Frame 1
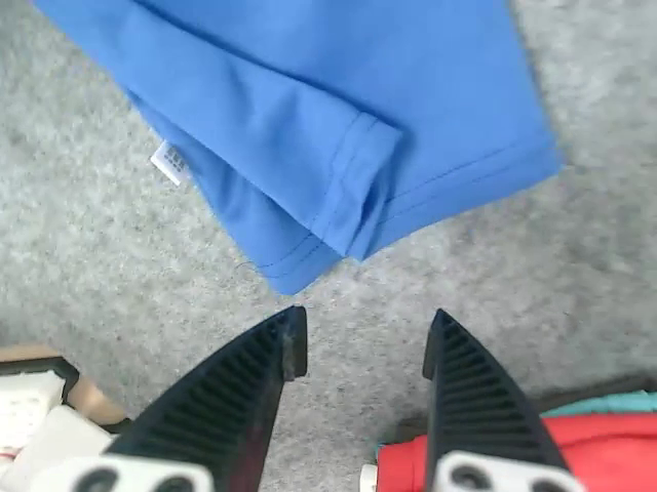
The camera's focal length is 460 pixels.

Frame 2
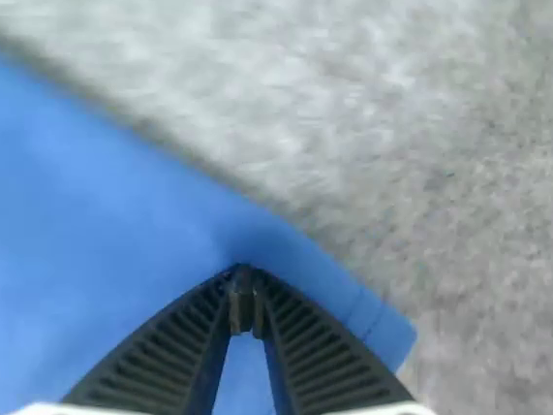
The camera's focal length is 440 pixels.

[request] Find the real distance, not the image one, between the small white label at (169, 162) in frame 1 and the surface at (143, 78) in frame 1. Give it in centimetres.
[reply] 3.5
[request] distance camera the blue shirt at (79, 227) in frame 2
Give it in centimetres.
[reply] 11.3
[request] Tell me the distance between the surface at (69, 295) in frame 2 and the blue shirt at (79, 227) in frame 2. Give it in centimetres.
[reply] 1.9
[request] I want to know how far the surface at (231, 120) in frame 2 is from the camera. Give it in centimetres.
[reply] 11.5
